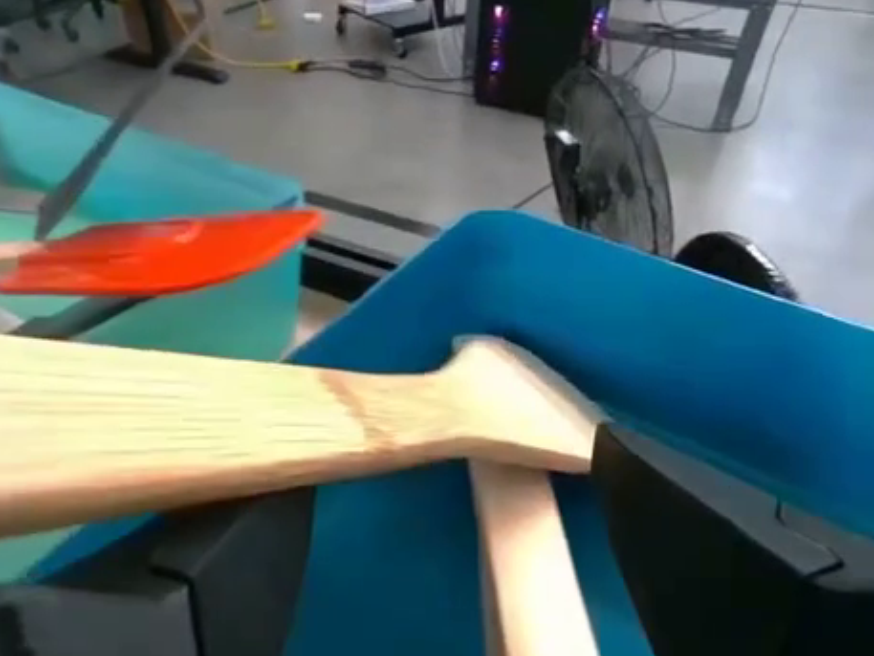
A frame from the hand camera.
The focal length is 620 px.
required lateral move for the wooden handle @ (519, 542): Right
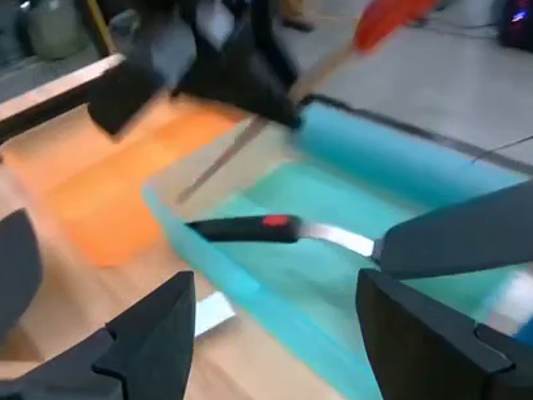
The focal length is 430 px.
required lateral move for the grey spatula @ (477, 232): Right
